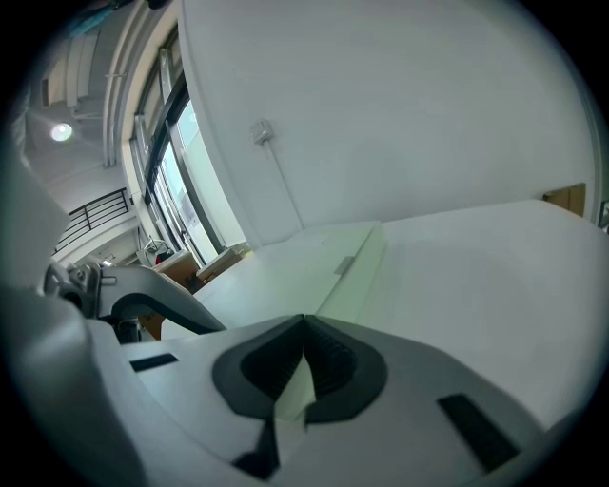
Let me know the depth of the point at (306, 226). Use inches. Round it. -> 25 in
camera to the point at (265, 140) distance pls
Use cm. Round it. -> 52 cm
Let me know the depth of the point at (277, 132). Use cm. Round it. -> 49 cm
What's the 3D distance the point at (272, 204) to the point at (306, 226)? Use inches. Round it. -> 8 in
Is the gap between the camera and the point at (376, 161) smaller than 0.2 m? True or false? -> false
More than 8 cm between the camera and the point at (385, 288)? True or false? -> true
